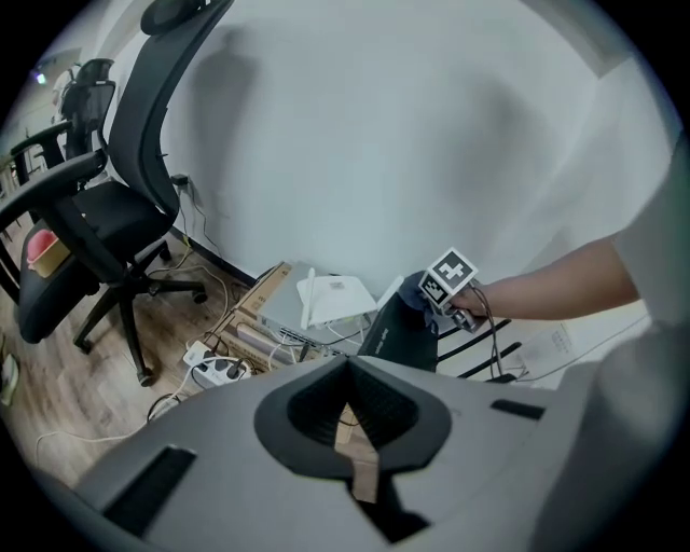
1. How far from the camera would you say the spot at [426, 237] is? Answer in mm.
388 millimeters
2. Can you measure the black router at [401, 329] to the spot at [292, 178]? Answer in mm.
476 millimeters
